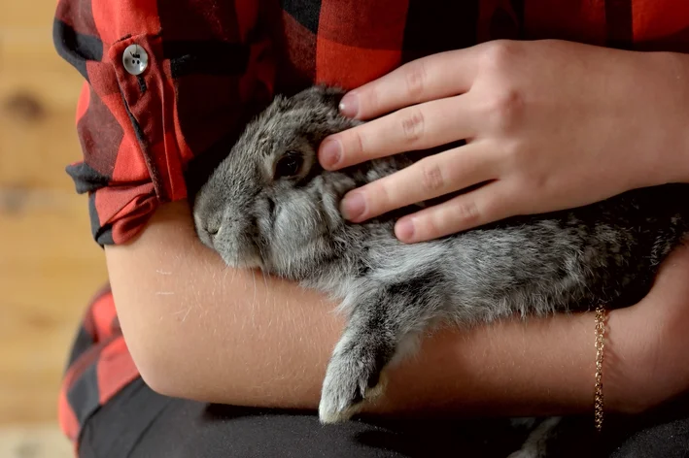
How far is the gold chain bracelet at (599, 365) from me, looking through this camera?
49.4 centimeters

